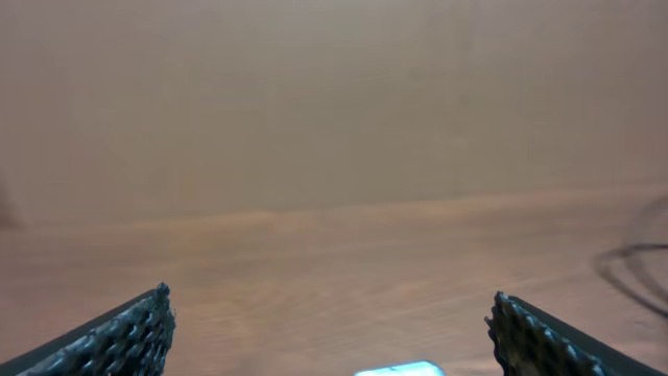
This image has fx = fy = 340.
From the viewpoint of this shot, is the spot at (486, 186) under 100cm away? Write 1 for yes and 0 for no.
1

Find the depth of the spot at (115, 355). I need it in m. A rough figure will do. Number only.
0.07

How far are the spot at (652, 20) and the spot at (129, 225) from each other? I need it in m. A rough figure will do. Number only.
1.01

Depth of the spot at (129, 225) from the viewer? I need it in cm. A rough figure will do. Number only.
60

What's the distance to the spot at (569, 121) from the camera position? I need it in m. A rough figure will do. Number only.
0.66

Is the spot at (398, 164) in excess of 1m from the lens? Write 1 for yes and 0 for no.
0

